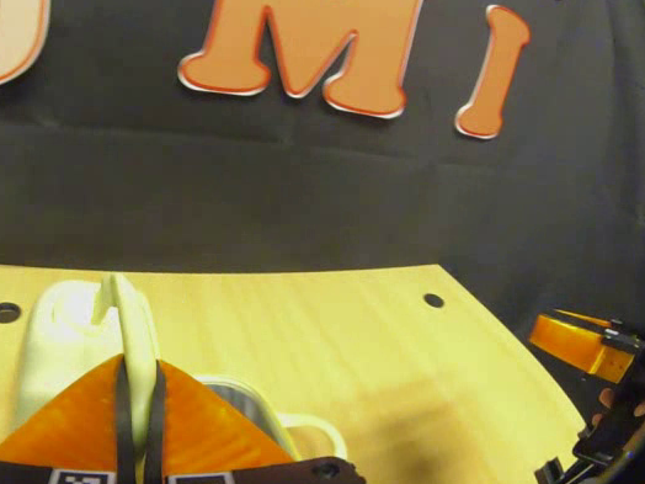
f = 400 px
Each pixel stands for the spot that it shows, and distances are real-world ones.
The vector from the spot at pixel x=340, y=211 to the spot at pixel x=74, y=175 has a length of 49.6 cm.
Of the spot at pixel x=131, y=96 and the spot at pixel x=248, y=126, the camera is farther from the spot at pixel x=248, y=126.
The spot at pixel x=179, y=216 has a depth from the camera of 63.2 cm.
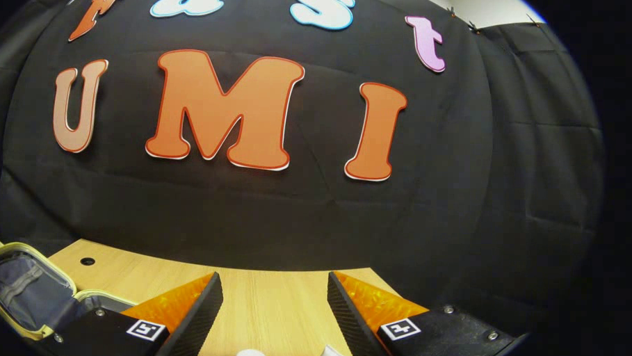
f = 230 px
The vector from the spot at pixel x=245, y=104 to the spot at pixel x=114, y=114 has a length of 34.1 cm.
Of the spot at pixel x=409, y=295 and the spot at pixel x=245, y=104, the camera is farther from the spot at pixel x=409, y=295.
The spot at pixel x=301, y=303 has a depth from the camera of 50.0 cm.
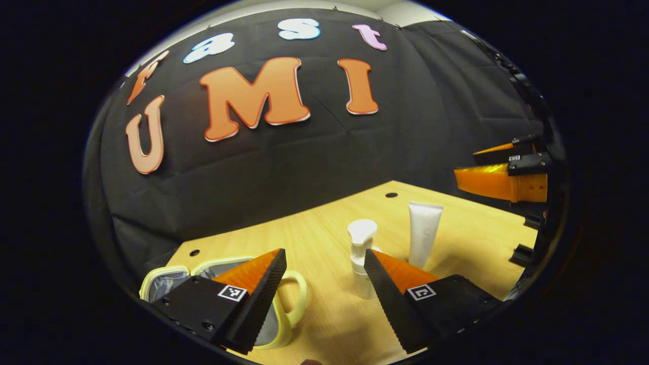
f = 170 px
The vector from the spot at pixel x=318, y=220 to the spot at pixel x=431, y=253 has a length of 40.1 cm.
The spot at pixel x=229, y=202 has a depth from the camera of 55.2 cm.
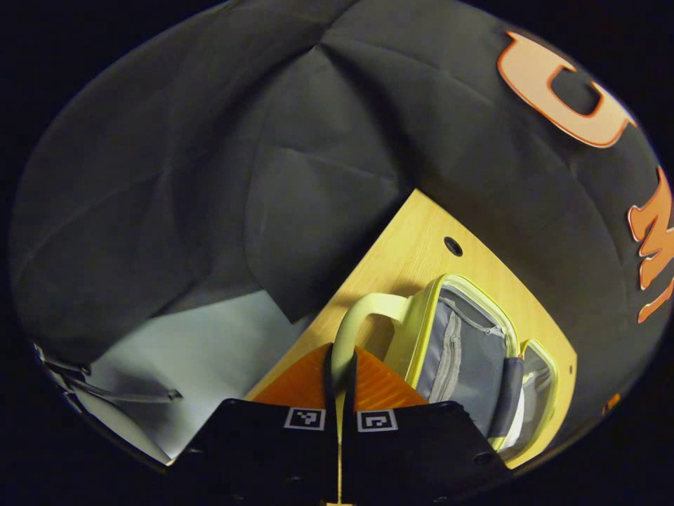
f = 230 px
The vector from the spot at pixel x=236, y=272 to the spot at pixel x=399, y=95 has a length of 76.0 cm.
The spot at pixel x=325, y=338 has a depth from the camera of 21.0 cm.
